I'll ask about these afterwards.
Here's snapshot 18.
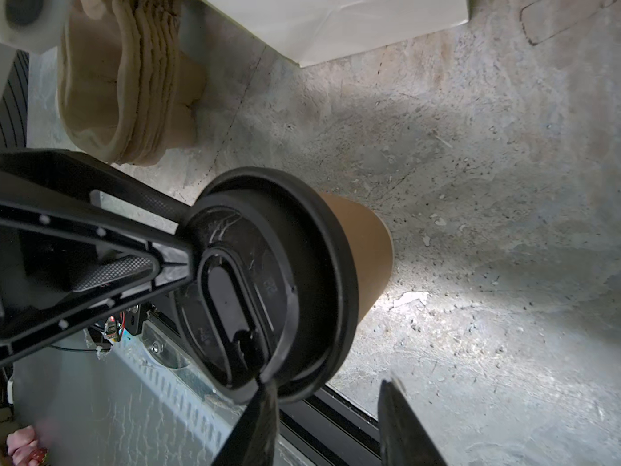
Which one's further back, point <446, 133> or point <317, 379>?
point <446, 133>
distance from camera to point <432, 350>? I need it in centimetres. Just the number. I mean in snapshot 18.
17.8
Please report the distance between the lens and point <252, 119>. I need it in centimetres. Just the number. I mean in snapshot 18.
24.0
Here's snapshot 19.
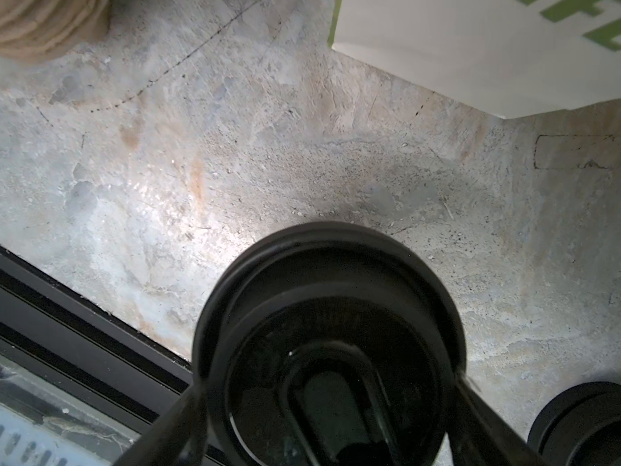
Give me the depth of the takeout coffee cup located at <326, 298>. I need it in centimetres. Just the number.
7.8
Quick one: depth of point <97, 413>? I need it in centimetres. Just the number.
20.8
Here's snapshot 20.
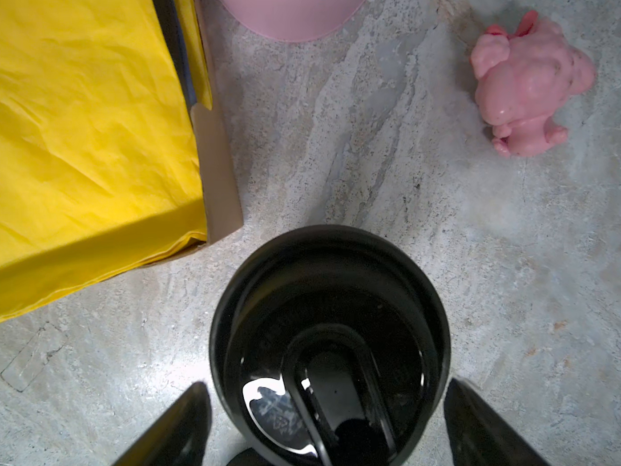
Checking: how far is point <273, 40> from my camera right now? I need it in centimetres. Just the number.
18.0
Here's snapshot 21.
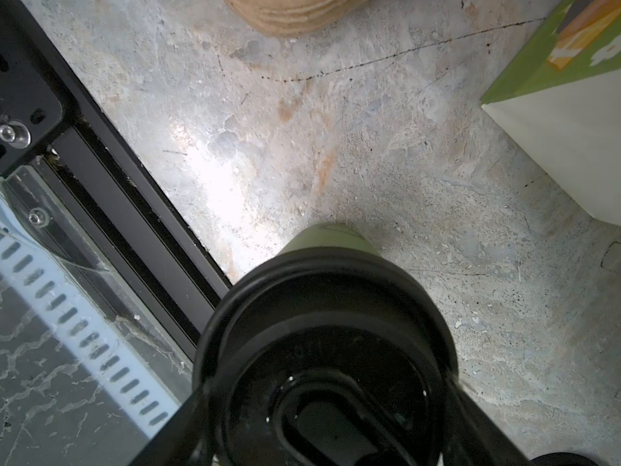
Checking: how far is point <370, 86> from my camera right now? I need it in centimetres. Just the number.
18.4
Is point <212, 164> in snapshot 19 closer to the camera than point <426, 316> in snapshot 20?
no
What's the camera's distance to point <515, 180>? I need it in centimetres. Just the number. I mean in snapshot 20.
18.9
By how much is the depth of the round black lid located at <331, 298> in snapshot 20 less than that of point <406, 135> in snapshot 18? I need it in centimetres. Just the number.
8.3
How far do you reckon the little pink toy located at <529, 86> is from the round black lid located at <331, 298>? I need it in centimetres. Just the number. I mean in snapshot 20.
14.1
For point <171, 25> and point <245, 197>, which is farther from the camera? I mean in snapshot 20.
point <245, 197>
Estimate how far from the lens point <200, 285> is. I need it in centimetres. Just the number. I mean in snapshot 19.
19.2
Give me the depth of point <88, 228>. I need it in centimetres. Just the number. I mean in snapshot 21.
21.4
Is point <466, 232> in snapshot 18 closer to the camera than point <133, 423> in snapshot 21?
yes
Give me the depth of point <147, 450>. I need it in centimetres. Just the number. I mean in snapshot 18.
35.9
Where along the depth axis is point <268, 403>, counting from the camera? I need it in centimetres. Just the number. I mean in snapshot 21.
8.5
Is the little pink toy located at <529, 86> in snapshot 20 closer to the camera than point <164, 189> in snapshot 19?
yes
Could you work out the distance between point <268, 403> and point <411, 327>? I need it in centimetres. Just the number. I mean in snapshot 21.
4.5
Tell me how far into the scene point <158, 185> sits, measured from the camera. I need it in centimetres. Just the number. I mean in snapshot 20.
16.4
